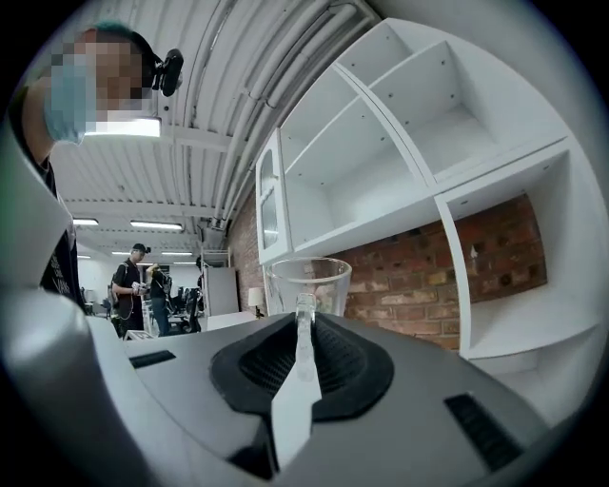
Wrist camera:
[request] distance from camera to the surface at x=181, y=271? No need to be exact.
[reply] approximately 401 centimetres
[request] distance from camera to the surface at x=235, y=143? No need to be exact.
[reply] approximately 121 centimetres
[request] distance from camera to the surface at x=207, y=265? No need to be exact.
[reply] approximately 272 centimetres
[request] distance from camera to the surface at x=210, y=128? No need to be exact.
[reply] approximately 130 centimetres
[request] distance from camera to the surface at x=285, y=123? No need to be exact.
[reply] approximately 59 centimetres
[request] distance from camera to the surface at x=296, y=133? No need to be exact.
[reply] approximately 65 centimetres
